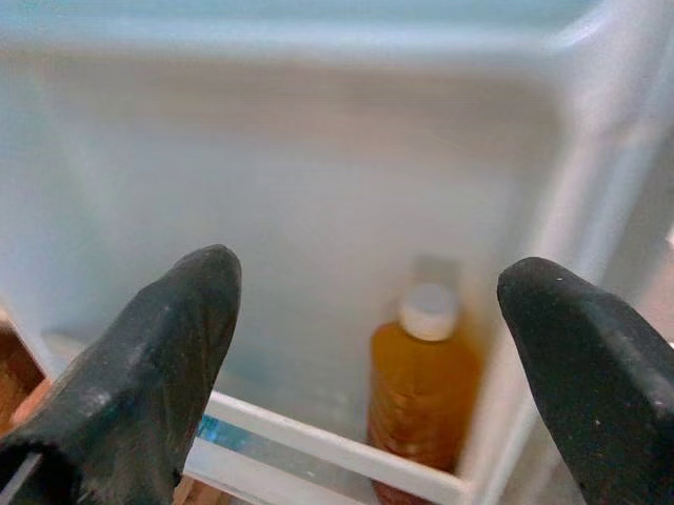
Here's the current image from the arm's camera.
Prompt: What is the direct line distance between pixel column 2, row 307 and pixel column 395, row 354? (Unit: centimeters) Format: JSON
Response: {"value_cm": 29.1}

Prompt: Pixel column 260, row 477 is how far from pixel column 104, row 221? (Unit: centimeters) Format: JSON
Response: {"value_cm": 22.7}

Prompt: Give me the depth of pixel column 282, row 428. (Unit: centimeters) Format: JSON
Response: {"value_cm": 26.7}

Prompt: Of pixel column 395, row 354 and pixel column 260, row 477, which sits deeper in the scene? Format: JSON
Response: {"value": "pixel column 260, row 477"}

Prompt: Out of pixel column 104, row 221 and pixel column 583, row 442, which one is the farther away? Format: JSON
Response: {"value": "pixel column 104, row 221"}

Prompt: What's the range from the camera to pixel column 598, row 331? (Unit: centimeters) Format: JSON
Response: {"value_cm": 6.7}

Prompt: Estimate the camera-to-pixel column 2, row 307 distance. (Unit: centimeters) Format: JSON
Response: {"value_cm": 31.3}

